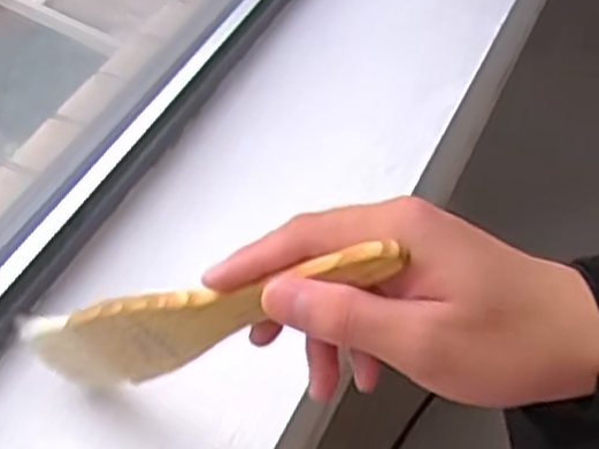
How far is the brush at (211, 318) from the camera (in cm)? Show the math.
Opposite edges: (29, 350), (403, 266)
Actual size parallel to the image plane ≈ 16.3 cm
Apparent size = √((403 − 29)² + (350 − 266)²) = 383 px
Focal length ≈ 840 px
Depth = focal length × actual size / apparent size = 840 × 16.3 / 383 = 35.7 cm
